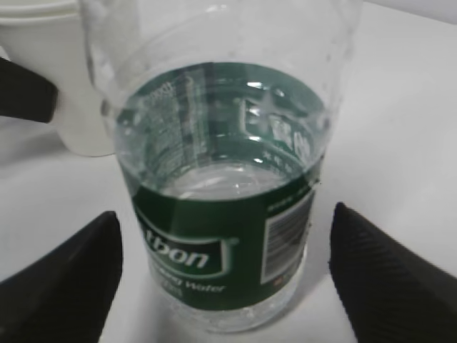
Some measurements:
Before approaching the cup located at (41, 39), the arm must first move 3.1 inches left and 2.2 inches up.
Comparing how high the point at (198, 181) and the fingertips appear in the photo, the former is higher.
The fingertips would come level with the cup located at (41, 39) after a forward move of 2.6 inches.
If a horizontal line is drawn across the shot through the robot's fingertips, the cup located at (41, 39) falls above it.
